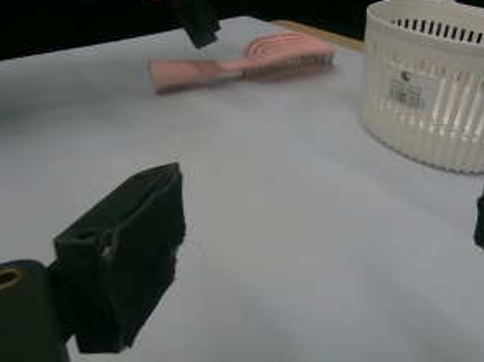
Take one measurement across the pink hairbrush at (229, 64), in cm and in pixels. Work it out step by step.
True span ≈ 21.2 cm
Edge pixels: (151, 80), (327, 45)
Span in pixels = √((327 − 151)² + (80 − 45)²) = 179 px
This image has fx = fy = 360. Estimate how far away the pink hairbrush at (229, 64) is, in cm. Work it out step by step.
Depth = focal length × true span ÷ span in pixels = 360 × 21.2 ÷ 179 = 42.6 cm
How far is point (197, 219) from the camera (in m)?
0.237
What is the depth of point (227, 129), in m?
0.333
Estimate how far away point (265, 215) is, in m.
0.240
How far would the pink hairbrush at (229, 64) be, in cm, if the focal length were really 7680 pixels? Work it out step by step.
Depth = focal length × true span ÷ span in pixels = 7680 × 21.2 ÷ 179 = 909.6 cm
